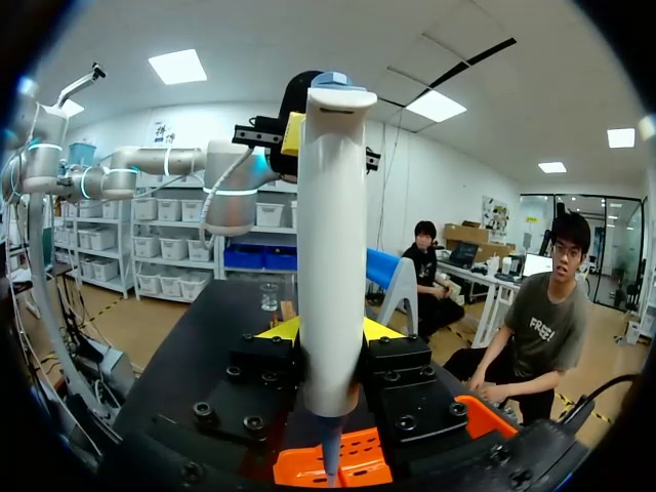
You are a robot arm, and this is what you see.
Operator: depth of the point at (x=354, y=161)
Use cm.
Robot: 7.1 cm.
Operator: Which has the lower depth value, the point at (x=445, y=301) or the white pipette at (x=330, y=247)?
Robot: The white pipette at (x=330, y=247).
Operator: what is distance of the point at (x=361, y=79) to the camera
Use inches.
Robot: 72.6 in.
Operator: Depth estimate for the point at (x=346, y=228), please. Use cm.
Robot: 7.4 cm.
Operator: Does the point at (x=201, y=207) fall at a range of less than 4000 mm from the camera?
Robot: Yep.
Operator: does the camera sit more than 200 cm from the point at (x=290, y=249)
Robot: Yep.
